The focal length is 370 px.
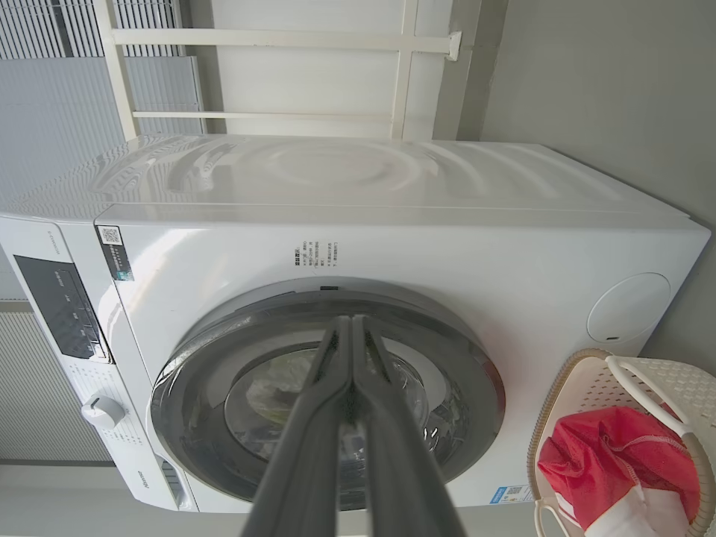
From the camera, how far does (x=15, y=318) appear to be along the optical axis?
3.967 feet

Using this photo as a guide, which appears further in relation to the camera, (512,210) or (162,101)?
(162,101)

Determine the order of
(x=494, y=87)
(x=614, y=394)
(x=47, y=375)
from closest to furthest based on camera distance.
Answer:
(x=614, y=394) → (x=494, y=87) → (x=47, y=375)

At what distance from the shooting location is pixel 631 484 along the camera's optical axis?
1.239 ft

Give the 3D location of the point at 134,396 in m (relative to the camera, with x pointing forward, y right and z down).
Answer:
(0.474, -0.300, 0.172)

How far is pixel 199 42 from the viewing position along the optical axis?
2.794 feet

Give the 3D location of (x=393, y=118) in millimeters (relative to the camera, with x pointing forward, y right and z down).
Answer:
(998, 96, -410)

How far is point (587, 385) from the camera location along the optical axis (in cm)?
46.9

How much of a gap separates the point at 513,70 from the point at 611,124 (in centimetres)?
32.3

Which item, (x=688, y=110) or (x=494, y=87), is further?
(x=494, y=87)

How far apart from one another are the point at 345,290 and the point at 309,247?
0.189 feet

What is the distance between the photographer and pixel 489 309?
1.371 feet

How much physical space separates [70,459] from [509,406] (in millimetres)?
2028

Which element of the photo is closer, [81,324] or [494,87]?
[81,324]

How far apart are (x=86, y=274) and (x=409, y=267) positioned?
1.130ft

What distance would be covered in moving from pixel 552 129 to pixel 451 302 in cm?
45.7

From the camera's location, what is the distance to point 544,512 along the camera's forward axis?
20.27 inches

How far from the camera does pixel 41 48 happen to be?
0.83 metres

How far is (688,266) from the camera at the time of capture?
40.3cm

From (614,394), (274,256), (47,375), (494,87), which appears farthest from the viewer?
(47,375)

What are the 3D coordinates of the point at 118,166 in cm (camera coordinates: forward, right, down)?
(48.6, -33.3, -14.2)

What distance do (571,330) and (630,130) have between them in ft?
0.97

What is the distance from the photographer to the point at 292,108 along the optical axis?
1002mm
